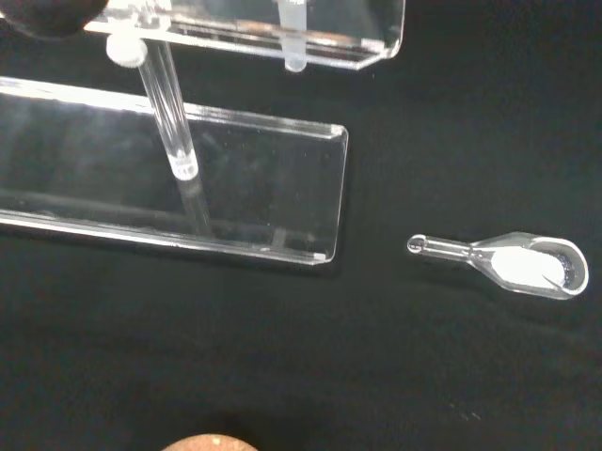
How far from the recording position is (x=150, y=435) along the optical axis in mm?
306

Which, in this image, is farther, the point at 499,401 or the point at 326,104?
the point at 326,104

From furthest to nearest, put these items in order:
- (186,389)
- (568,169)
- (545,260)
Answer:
1. (568,169)
2. (545,260)
3. (186,389)

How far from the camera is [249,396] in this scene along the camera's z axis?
0.32m

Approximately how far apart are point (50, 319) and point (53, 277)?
2.5 centimetres

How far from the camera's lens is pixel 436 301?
1.128 feet

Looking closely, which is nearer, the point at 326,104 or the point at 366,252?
the point at 366,252

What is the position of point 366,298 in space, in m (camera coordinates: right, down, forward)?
(0.037, 0.043, 0.341)

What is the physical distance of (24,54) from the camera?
0.39m

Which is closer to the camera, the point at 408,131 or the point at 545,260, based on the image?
the point at 545,260

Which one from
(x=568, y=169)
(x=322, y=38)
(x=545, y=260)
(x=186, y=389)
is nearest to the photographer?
(x=322, y=38)

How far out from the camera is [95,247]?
0.34m

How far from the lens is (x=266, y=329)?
331 mm

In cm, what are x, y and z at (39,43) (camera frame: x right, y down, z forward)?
(-17.8, -12.4, 39.2)

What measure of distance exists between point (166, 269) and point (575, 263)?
0.796ft

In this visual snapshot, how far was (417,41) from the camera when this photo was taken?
414 millimetres

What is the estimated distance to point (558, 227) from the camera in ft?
1.20

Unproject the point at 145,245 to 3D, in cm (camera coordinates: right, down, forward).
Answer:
(-9.5, 1.2, 34.4)

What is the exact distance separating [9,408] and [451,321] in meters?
0.25

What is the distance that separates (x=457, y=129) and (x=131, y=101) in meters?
0.22

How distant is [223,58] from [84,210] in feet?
0.46

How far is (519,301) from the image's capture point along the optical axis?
34.7 centimetres

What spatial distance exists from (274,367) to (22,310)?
0.476ft
